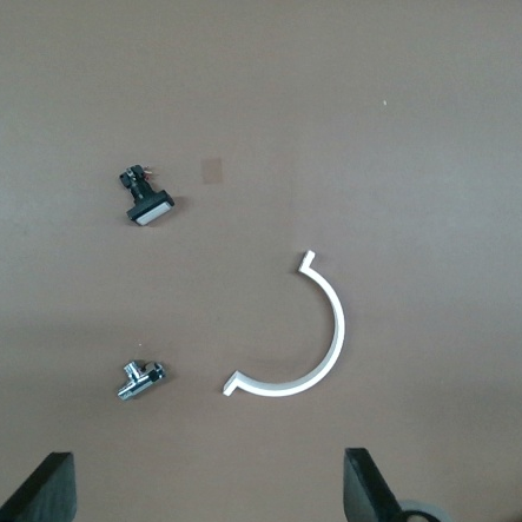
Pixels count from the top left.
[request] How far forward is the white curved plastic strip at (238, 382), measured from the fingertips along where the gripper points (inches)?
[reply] About 14.3 inches, forward only.
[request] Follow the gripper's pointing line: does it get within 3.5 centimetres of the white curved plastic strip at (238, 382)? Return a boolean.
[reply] False
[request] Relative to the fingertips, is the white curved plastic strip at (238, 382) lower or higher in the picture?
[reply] In the picture, the white curved plastic strip at (238, 382) appears higher than the fingertips.
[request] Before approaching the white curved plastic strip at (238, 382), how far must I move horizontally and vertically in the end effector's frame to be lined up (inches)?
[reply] Shift 0.3 inches right and 3.1 inches down.
